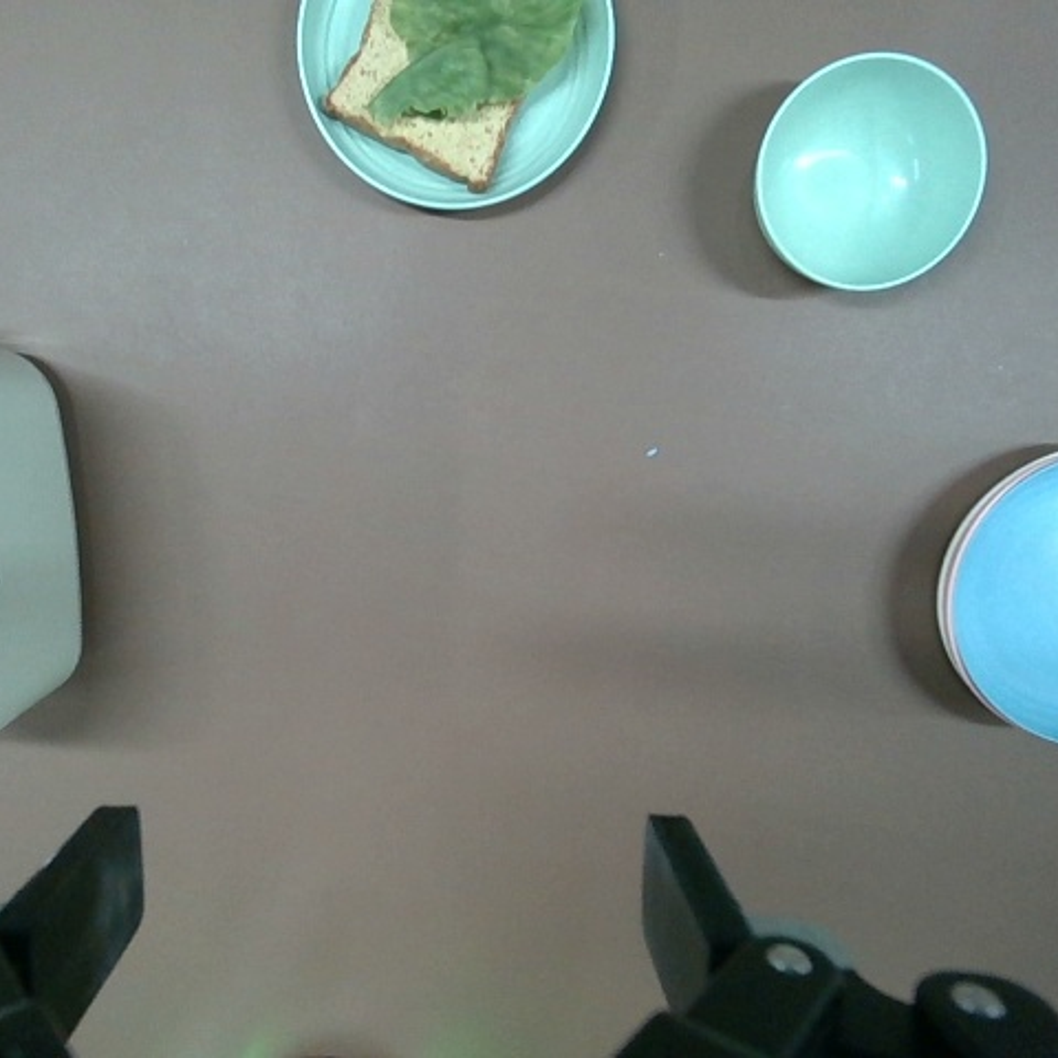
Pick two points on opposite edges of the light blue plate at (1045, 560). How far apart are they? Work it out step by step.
Real span ≈ 18.9 cm
Edges: (1042, 459), (1042, 735)
Span in pixels = 735 - 459 = 276 px
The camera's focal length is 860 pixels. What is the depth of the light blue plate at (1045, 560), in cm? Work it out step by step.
Distance from the camera = focal length × real span / span in pixels = 860 × 18.9 / 276 = 58.9 cm
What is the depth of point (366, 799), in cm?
64.9
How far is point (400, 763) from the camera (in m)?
0.64
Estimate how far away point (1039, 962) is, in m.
0.65
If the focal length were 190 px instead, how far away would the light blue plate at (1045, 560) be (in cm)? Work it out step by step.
Distance from the camera = focal length × real span / span in pixels = 190 × 18.9 / 276 = 13.0 cm
